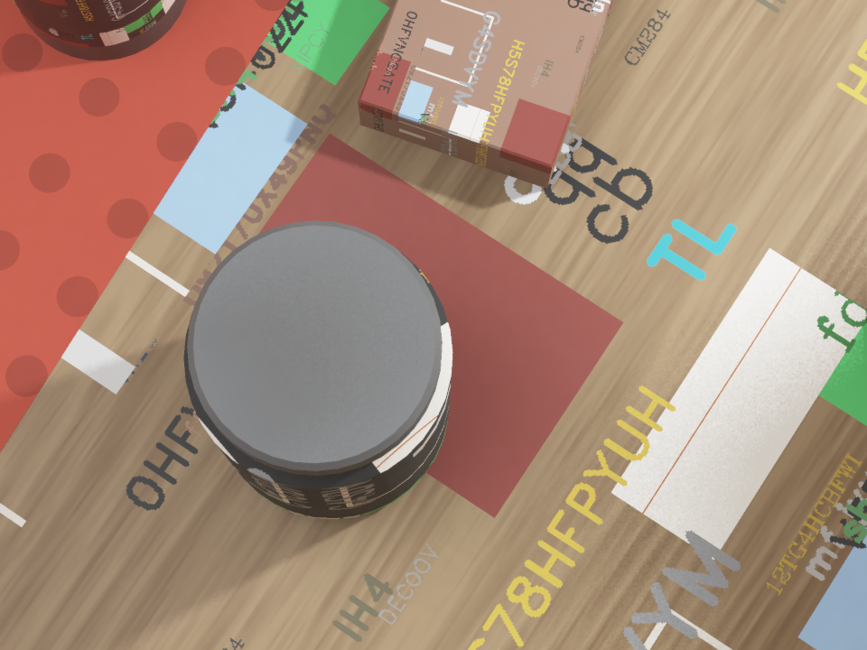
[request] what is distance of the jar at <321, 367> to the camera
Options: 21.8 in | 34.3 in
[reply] 21.8 in
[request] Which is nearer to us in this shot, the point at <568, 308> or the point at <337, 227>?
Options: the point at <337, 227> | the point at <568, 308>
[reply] the point at <337, 227>
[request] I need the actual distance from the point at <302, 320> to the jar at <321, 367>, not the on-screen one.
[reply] 0.6 in
